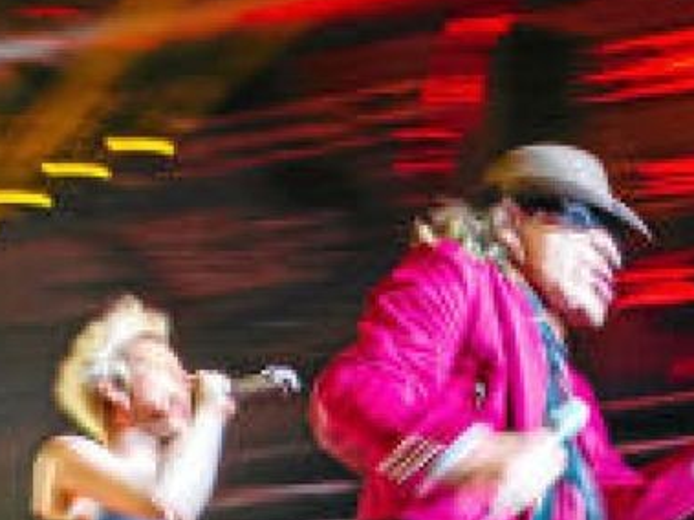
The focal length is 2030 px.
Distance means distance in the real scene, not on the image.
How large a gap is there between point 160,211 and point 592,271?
1.59m

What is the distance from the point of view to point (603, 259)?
3842mm

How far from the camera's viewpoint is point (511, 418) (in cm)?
354

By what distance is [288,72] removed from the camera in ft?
16.8

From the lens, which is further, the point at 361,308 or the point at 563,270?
the point at 361,308

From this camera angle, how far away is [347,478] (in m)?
4.64

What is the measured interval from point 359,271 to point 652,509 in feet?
4.61

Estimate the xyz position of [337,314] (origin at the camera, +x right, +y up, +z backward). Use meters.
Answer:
(-0.02, -0.13, -4.83)

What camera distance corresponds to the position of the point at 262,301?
4.87 meters

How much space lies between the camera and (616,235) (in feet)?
14.4

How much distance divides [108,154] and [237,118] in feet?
1.13

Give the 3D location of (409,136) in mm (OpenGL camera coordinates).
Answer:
(151, 299, -4967)

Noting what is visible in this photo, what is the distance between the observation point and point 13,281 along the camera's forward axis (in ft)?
16.6

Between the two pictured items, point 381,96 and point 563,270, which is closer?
point 563,270

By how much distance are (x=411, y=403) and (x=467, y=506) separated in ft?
0.64

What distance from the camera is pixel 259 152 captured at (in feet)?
16.7

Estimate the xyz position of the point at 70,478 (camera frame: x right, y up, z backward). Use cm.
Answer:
(-49, -39, -359)

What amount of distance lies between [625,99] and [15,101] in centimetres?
162

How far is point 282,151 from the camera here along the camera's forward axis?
5.07 metres

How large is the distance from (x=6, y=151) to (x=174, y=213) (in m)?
0.52
